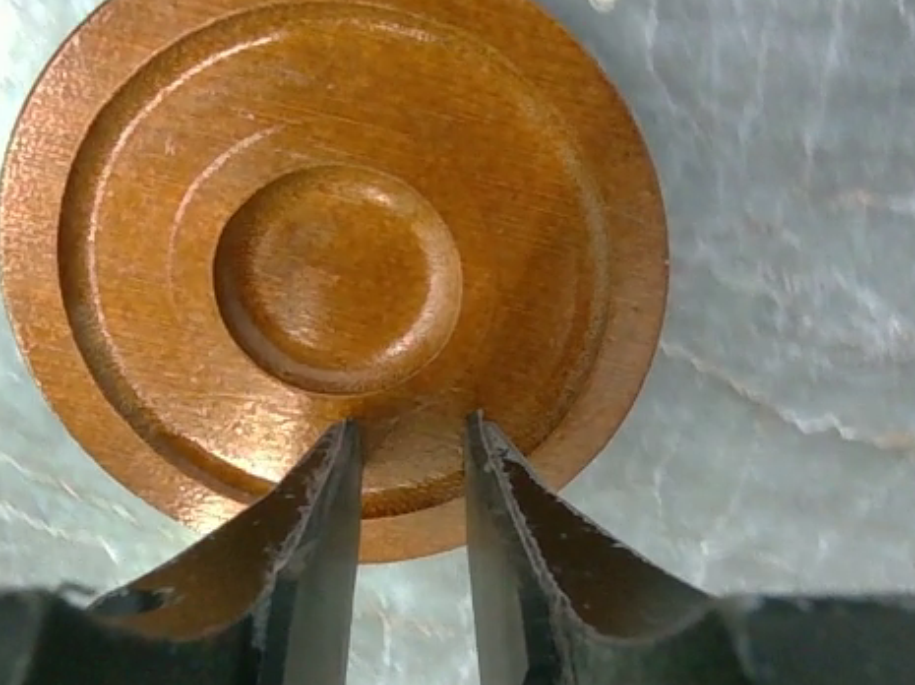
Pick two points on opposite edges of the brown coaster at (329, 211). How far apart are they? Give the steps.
Real size ≈ 11.0 cm
Edge pixels: (3, 181), (663, 300)
Apparent size = √((663 - 3)² + (300 - 181)²) = 671 px
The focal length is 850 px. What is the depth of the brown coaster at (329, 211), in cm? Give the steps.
Distance = focal length × real size / apparent size = 850 × 11.0 / 671 = 13.9 cm
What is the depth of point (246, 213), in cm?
14.0
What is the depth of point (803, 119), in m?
0.137
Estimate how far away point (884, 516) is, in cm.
16.9
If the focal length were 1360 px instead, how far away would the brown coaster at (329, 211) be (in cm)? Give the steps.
Distance = focal length × real size / apparent size = 1360 × 11.0 / 671 = 22.3 cm
